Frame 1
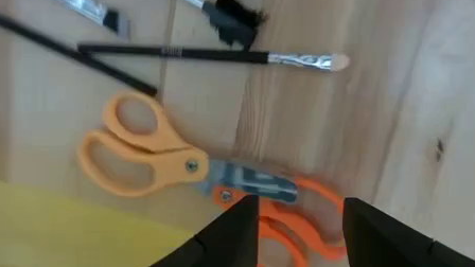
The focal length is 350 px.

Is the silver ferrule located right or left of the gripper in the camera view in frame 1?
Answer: Right.
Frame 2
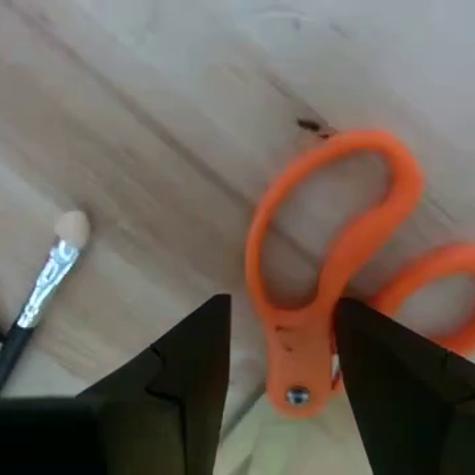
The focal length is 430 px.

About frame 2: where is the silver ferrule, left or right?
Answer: Left.
